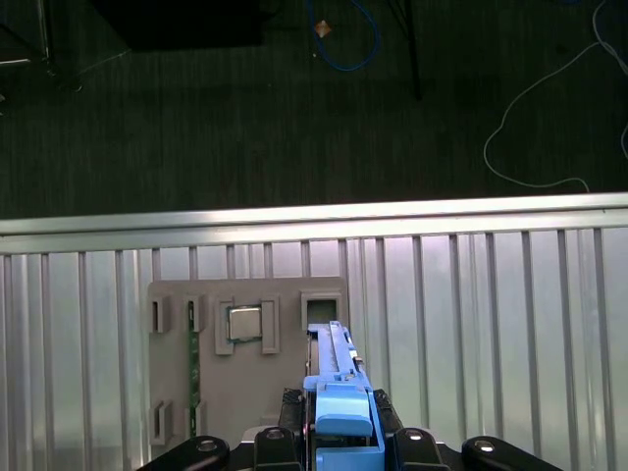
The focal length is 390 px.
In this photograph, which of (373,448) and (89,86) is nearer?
(373,448)

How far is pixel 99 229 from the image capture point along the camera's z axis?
1.344ft

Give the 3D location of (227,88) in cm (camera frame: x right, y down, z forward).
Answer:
(-28.1, -48.8, 124.9)

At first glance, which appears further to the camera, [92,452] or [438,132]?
[438,132]

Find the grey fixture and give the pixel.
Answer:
[246,364]

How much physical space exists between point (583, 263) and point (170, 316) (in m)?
0.44

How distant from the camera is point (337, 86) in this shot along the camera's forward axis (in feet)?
4.12

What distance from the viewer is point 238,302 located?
39.7cm

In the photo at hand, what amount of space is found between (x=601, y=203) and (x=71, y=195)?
4.454 feet

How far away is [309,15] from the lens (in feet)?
4.15

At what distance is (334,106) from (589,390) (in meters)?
1.05

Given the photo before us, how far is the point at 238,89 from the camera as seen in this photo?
1.25 metres

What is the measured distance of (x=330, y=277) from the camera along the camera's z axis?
1.332 ft

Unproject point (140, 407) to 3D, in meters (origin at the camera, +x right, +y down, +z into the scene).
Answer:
(-0.182, 0.177, 0.405)

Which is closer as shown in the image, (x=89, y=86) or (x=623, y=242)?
(x=623, y=242)

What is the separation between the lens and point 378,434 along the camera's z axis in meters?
0.11

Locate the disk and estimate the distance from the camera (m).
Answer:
[339,377], 0.147 m

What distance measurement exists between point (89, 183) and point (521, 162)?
1399 millimetres

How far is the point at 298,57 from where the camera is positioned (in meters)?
1.26
